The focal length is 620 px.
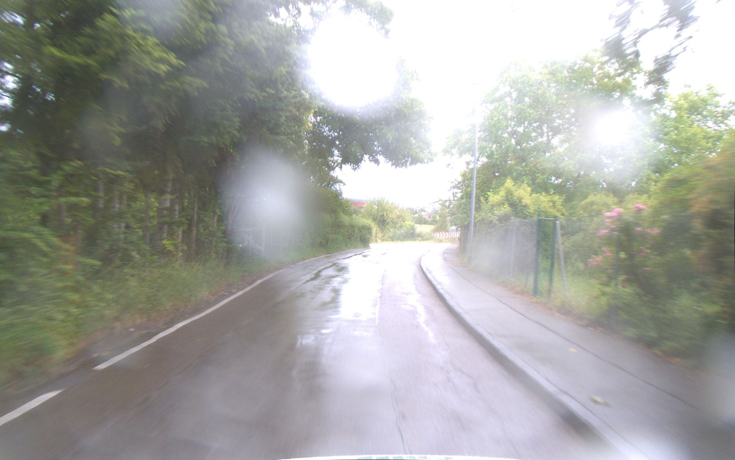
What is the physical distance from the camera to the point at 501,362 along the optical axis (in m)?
7.11

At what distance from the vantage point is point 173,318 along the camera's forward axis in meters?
9.95

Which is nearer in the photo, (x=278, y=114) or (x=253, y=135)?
(x=278, y=114)

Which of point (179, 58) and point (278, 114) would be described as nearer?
point (179, 58)

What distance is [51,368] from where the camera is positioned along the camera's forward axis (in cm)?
587

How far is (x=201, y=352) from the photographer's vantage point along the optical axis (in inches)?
286

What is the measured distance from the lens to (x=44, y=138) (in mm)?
7276

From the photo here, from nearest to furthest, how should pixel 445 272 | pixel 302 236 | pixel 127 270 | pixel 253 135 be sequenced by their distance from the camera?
pixel 127 270, pixel 253 135, pixel 445 272, pixel 302 236

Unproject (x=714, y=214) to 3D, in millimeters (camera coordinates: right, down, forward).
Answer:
(3329, -107, 6042)

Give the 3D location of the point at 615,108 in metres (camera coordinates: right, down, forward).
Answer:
(9.11, -4.22, 23.29)

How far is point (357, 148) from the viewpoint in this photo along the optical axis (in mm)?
21105

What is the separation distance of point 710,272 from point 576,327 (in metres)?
2.66

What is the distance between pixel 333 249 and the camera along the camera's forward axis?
3107 cm

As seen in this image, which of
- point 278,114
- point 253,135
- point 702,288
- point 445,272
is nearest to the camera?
point 702,288

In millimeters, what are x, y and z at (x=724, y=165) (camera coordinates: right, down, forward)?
(3584, -590, 6318)

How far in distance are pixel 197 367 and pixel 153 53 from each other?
328cm

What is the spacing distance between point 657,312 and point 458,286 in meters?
7.43

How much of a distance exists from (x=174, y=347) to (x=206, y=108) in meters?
4.64

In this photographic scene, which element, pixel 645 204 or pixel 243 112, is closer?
pixel 645 204

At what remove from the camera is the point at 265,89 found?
11833 millimetres

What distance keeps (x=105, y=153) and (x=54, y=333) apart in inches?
135

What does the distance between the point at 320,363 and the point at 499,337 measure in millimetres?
2357

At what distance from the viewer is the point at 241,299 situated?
12.2 meters
